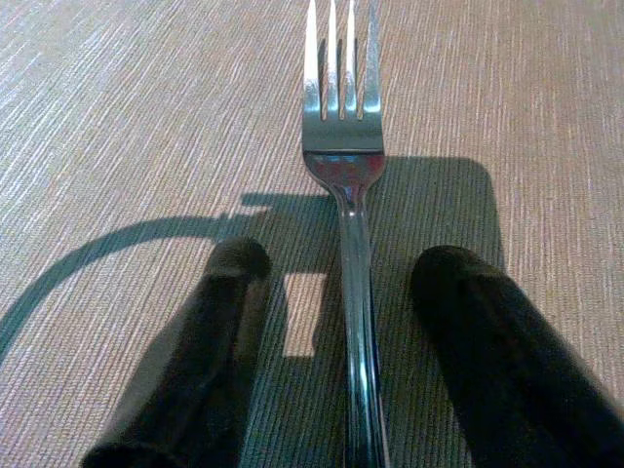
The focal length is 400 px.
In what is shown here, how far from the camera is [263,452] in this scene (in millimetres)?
85

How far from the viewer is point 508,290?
0.08 metres

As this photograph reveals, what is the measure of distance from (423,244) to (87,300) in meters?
0.09

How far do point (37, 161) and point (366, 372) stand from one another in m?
0.12

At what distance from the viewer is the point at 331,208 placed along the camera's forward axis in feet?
0.38

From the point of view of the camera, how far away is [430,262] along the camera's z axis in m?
0.10

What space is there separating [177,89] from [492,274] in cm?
11.6

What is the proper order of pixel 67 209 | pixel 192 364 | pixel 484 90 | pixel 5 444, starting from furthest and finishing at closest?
1. pixel 484 90
2. pixel 67 209
3. pixel 5 444
4. pixel 192 364

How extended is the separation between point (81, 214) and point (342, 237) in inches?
2.94

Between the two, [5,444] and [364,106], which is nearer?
[5,444]

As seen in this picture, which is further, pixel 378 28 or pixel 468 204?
pixel 378 28

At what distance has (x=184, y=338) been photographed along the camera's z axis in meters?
0.07

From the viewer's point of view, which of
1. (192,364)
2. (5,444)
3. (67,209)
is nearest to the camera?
(192,364)

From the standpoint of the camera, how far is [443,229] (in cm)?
11.1

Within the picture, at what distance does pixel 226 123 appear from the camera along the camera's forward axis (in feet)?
0.42

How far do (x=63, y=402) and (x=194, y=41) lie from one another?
126 mm

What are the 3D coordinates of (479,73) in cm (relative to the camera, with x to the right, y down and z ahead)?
(6.0, -5.7, 14.2)

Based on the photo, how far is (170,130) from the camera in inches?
5.01

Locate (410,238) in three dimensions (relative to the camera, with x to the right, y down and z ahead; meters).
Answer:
(0.027, 0.002, 0.110)

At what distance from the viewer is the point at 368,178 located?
116 millimetres

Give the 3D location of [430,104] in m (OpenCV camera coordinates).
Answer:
(0.040, -0.043, 0.134)

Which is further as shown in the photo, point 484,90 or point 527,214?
point 484,90

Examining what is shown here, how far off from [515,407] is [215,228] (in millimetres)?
82
